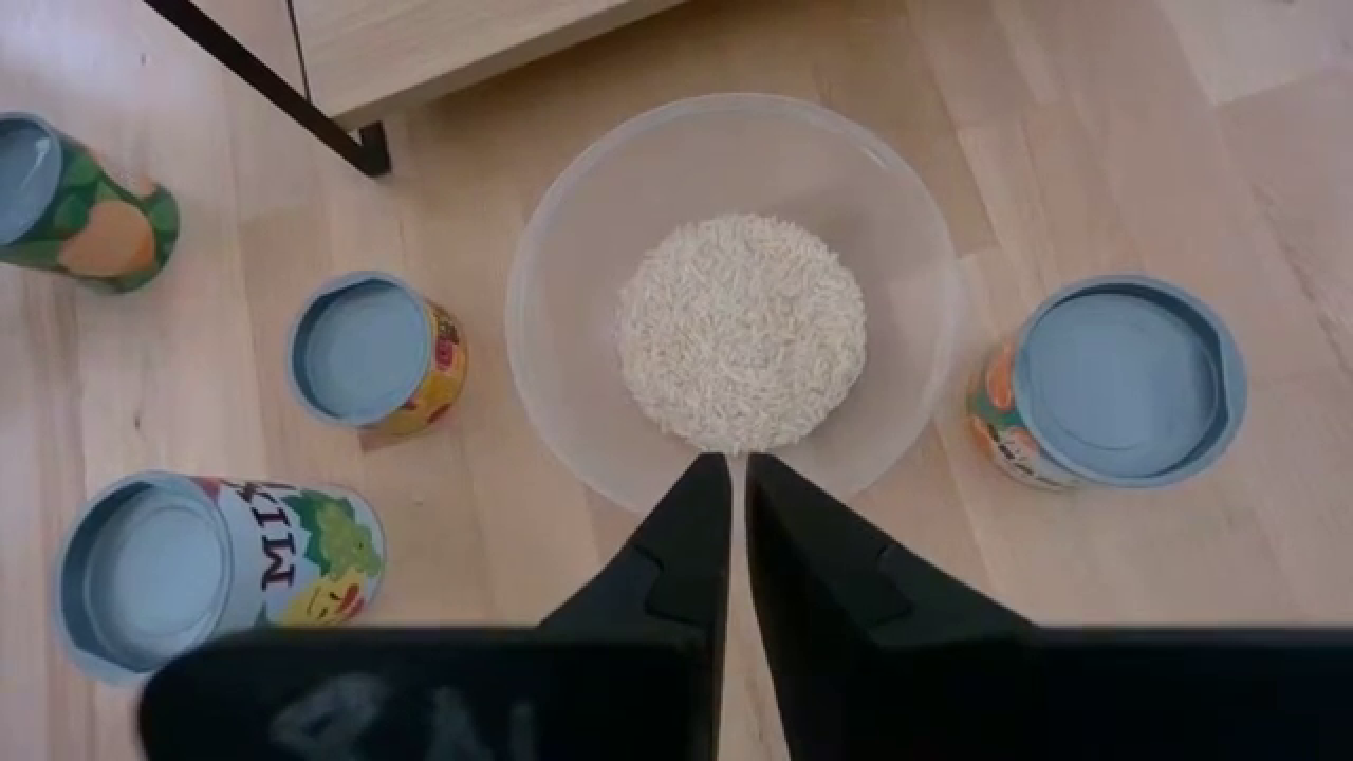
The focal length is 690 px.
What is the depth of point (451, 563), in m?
0.28
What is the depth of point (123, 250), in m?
0.32
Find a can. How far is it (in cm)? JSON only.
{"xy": [1106, 392], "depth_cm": 20.3}
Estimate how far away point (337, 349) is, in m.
0.28
